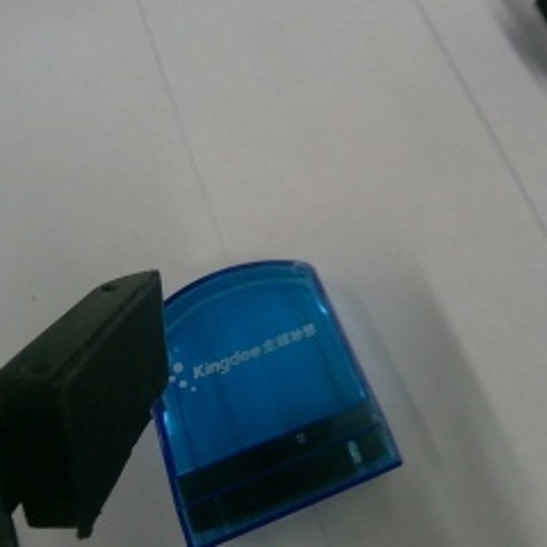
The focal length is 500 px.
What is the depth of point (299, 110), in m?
0.16
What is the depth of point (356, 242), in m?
0.15
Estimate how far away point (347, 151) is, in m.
0.16
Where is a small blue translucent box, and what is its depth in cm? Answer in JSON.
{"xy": [274, 395], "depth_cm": 11.4}
